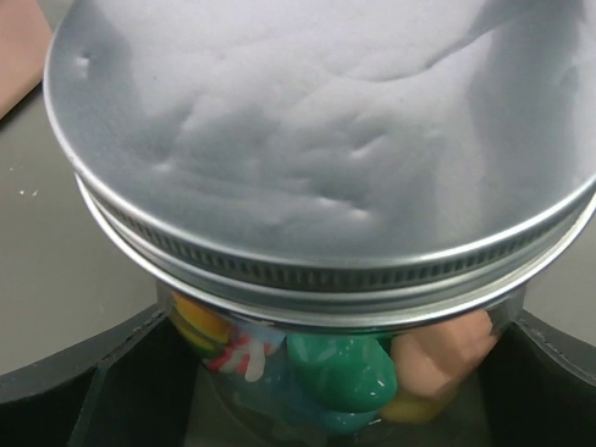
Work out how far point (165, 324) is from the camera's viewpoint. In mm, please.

Seen from the camera, point (165, 324) lies at a depth of 117 millimeters.

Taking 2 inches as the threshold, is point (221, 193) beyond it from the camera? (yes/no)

yes

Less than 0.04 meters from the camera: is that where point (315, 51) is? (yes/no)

no

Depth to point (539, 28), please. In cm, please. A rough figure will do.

From the lens, point (539, 28) is about 7 centimeters away.

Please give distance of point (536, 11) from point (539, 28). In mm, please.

Taking depth into account, point (536, 11) and point (539, 28) are 4 millimeters apart.

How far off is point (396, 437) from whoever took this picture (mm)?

The estimated depth of point (396, 437) from the camera is 118 millimeters.

